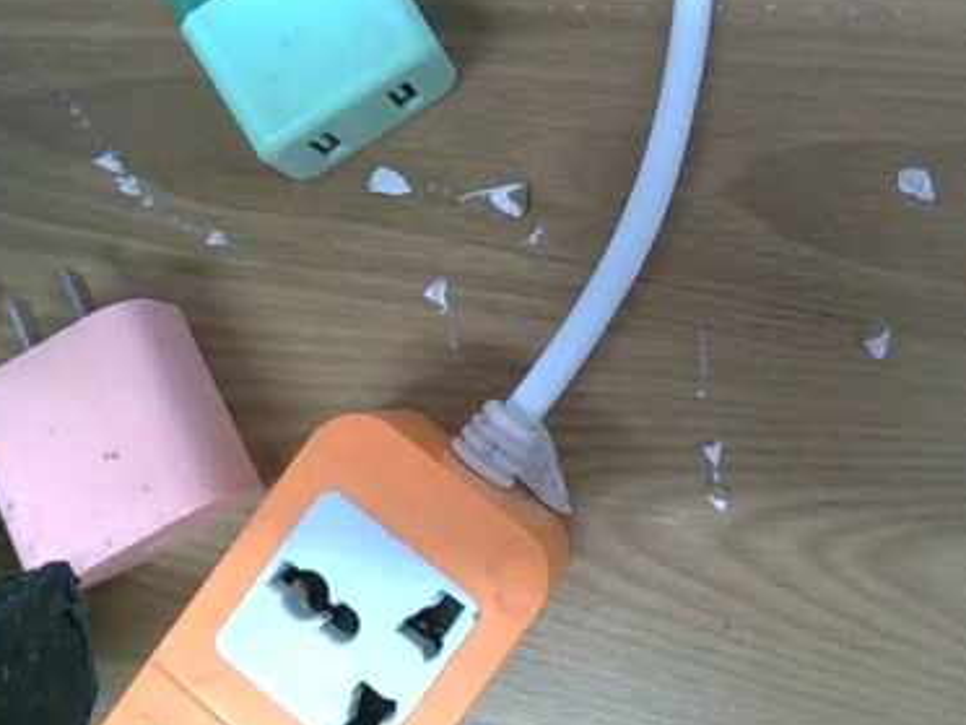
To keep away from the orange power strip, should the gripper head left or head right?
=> right
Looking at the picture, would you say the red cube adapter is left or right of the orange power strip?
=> left
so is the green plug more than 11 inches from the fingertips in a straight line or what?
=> no
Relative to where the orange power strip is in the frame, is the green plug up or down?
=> up
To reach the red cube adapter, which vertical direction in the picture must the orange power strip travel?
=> up
